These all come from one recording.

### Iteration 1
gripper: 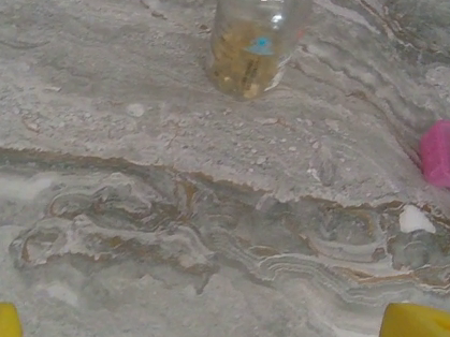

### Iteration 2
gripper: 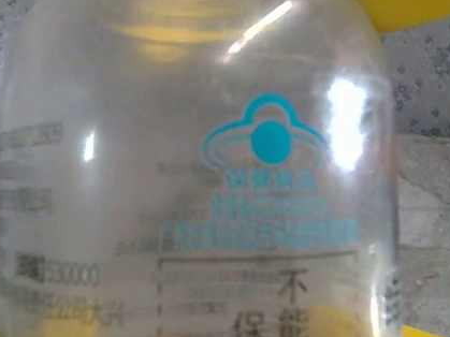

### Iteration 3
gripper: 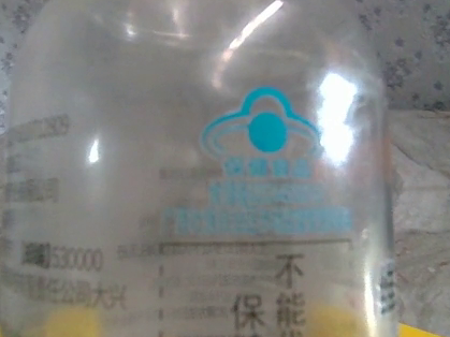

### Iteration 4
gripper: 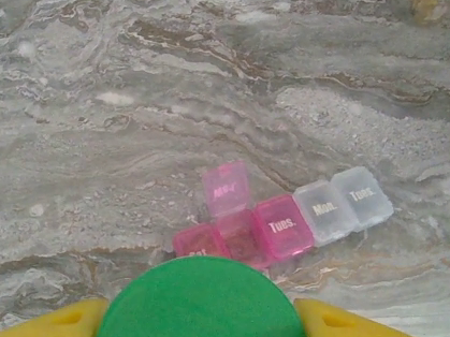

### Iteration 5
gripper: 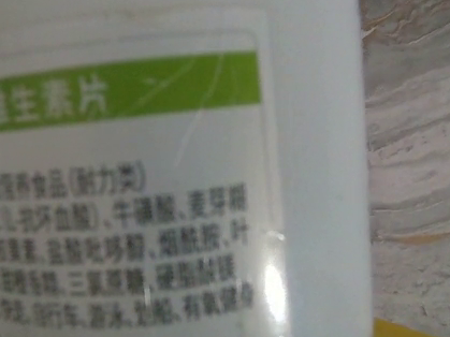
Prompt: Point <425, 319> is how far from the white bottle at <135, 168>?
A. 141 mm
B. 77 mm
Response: A

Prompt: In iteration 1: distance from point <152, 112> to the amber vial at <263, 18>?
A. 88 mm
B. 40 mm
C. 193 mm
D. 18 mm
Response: A

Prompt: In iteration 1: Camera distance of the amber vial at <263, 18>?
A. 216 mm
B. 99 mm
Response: A

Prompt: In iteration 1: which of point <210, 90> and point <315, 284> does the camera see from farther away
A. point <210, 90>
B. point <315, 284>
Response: A

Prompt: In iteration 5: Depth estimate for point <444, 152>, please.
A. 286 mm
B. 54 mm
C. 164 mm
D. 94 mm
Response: C

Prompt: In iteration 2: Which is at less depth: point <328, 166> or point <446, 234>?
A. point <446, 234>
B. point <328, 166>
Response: B

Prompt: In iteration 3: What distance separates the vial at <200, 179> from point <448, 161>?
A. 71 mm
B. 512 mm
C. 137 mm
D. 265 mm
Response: B

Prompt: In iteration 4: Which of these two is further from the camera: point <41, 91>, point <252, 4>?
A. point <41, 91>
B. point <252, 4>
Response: B

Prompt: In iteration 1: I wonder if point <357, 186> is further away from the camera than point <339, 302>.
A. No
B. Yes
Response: B

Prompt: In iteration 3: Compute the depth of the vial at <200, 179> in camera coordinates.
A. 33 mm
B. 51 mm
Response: B

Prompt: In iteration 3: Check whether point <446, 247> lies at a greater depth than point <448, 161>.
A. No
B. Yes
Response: A

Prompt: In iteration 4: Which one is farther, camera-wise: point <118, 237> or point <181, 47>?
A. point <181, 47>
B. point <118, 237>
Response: A

